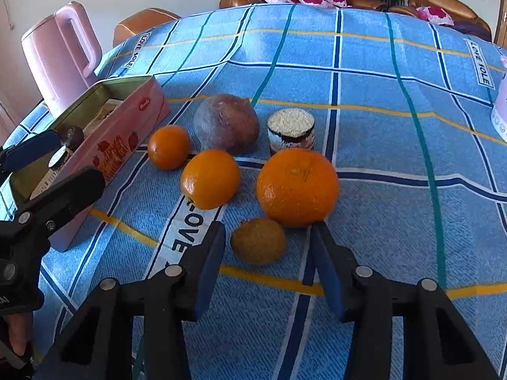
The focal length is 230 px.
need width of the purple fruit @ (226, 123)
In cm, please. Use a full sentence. Width-wise, the purple fruit @ (226, 123) comes in at 4.5 centimeters.
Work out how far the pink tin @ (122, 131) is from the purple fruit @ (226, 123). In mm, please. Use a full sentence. The 3D distance between the pink tin @ (122, 131) and the purple fruit @ (226, 123) comes to 114 millimeters.
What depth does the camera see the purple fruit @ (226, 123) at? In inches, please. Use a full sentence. The z-distance from the camera to the purple fruit @ (226, 123) is 5.8 inches.
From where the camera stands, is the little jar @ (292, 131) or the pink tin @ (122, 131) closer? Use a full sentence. Of the little jar @ (292, 131) and the pink tin @ (122, 131), the camera is closer to the little jar.
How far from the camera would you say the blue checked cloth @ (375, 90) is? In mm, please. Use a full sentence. The blue checked cloth @ (375, 90) is at a depth of 211 millimeters.
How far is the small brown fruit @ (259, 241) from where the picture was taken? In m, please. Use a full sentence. The z-distance from the camera to the small brown fruit @ (259, 241) is 0.106 meters.
